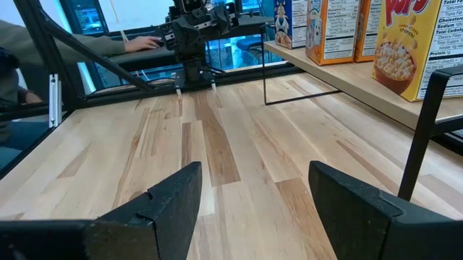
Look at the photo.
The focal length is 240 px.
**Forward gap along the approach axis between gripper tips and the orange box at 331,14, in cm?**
20 cm

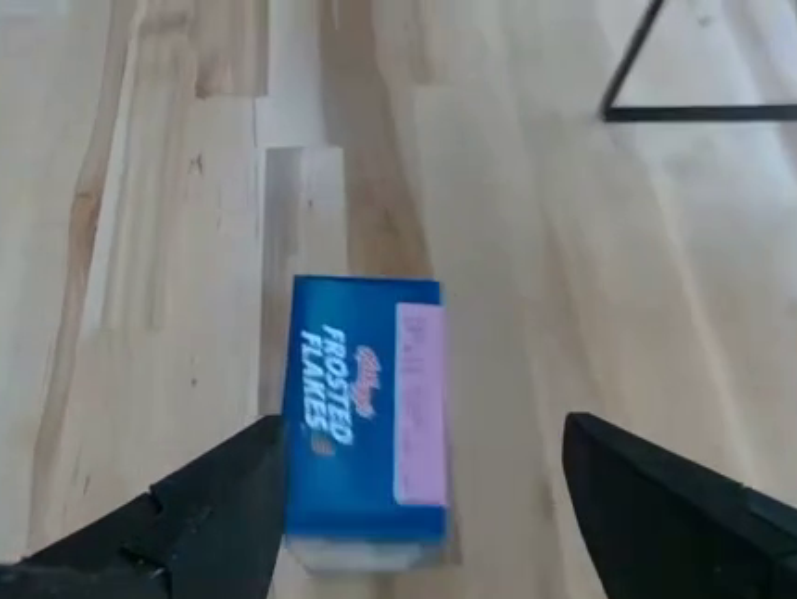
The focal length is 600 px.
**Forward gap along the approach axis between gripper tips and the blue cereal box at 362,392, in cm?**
4 cm

